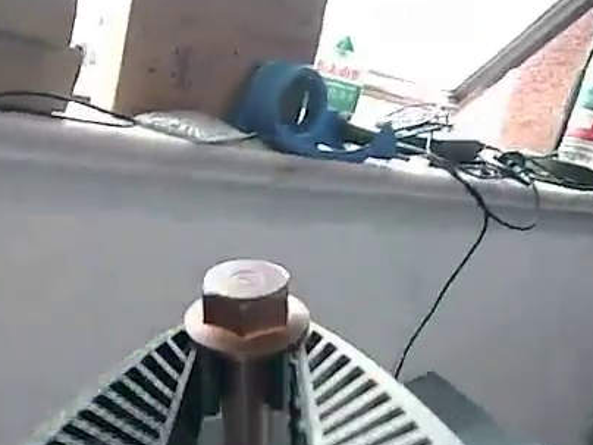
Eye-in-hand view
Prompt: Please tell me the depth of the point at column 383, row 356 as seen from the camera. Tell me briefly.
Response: That's 772 millimetres.

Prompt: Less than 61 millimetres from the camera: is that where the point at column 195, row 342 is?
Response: Nope

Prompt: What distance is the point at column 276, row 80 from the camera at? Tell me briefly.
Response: The point at column 276, row 80 sits about 546 millimetres away.

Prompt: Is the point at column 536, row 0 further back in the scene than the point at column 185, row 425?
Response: Yep

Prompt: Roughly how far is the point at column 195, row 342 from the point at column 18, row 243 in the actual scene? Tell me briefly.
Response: Approximately 376 millimetres.

